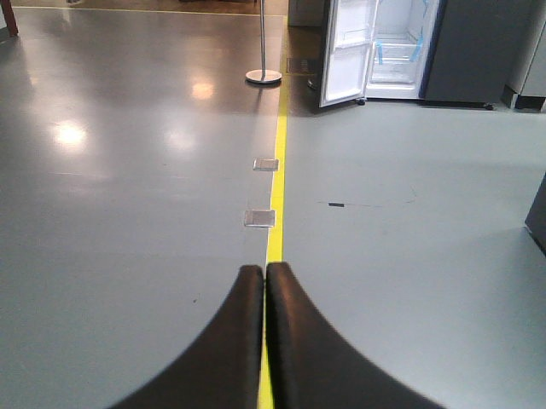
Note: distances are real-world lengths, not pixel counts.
The segment joining the spot at pixel (502,344) and the spot at pixel (478,348) has a length of 0.08 m.
Comparing how far the spot at pixel (96,46) and the spot at pixel (478,348) are from the camera, the nearer is the spot at pixel (478,348).
The depth of the spot at pixel (406,273) exceeds that of the spot at pixel (252,382) by 1.34 m.
The range from the camera to the spot at pixel (502,344) is 1.18 m.
Ranking the spot at pixel (231,175) and the spot at pixel (51,285) by depth, the farther comes out as the spot at pixel (231,175).
